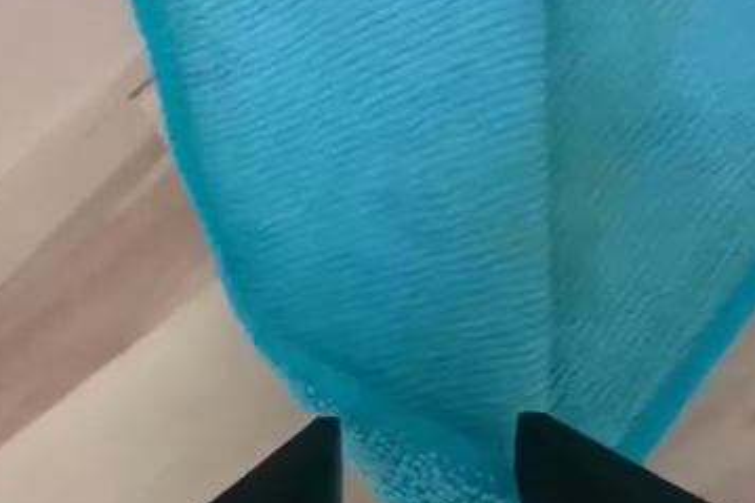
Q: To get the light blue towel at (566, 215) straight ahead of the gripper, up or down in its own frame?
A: up
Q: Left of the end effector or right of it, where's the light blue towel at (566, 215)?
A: right
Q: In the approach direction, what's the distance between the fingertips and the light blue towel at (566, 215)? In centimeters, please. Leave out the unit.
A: 2.2
